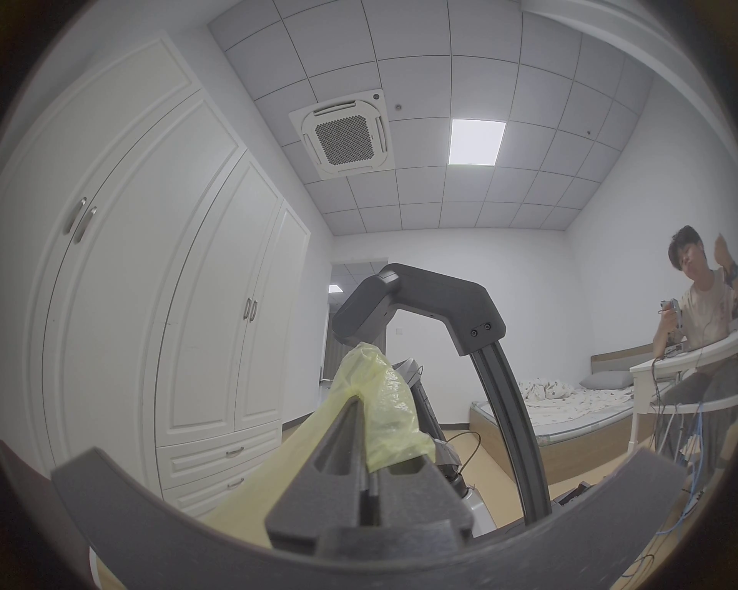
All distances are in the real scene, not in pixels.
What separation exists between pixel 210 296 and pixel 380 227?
2.850m

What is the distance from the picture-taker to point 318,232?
286.6 cm

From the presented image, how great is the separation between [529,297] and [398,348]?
79.34 inches

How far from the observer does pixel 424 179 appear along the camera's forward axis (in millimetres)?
2180

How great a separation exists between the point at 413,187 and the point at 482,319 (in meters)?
2.557

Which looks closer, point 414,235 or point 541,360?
point 541,360

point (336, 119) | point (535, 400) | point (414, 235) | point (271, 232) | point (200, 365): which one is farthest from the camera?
point (414, 235)

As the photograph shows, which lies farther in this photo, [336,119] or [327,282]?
[327,282]

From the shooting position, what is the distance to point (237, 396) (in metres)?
0.776

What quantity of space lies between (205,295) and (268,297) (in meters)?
0.408

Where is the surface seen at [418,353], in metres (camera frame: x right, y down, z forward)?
(0.650, 0.753, 2.511)

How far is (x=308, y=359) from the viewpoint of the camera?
254.9 cm

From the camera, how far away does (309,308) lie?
2.638 m

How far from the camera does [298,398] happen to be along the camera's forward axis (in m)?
2.208

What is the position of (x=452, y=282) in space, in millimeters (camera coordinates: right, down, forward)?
(106, -17, 239)

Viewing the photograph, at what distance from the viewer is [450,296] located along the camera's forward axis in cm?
24.2

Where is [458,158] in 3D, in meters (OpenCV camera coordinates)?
(0.996, -1.523, 1.818)

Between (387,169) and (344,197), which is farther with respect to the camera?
(344,197)

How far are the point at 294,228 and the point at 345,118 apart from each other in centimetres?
126.0

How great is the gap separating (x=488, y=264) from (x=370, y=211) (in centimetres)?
191.1

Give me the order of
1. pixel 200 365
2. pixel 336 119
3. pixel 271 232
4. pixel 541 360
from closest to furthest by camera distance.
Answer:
1. pixel 200 365
2. pixel 271 232
3. pixel 336 119
4. pixel 541 360

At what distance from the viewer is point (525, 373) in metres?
2.050

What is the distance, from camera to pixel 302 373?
2.355 m
